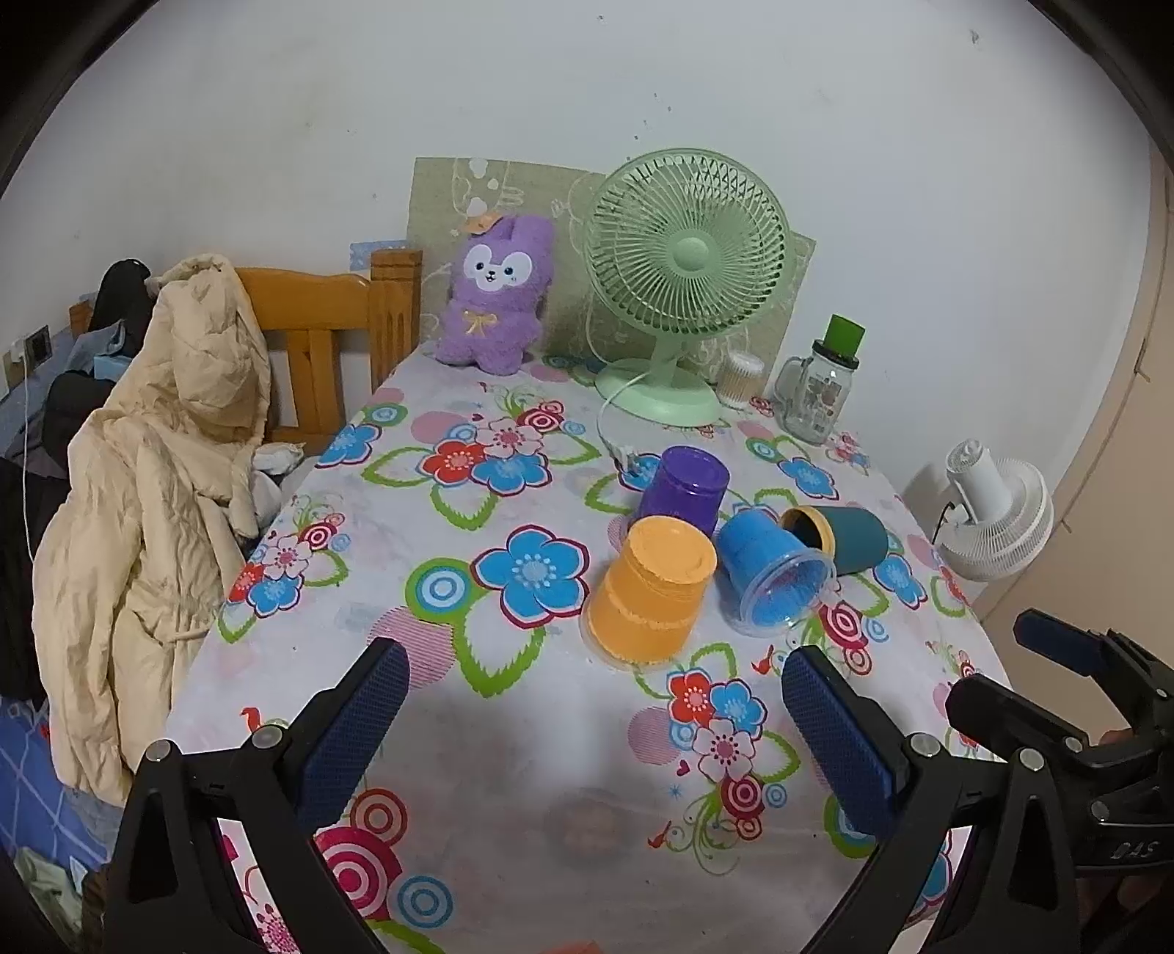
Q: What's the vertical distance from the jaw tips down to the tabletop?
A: Approximately 133 mm.
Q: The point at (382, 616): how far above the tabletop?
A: Approximately 0 mm.
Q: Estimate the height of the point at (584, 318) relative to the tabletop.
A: Approximately 64 mm.
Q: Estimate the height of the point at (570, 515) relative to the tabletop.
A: Approximately 0 mm.
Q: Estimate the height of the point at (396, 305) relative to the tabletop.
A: Approximately 68 mm.
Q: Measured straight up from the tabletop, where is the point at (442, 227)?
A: Approximately 181 mm.
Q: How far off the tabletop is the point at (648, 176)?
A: Approximately 280 mm.
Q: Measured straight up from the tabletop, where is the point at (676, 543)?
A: Approximately 80 mm.
